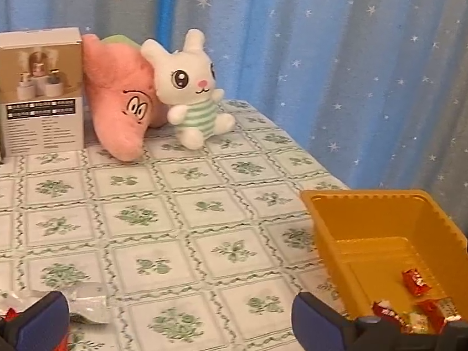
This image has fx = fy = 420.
How far is the red candy located at x=414, y=283 from where the picture was taken?
17.4 inches
Estimate how far from the lens the white bunny plush located at x=184, y=73 is.
24.9 inches
Can I get the width of the pink plush toy located at x=119, y=78?
4.3 inches
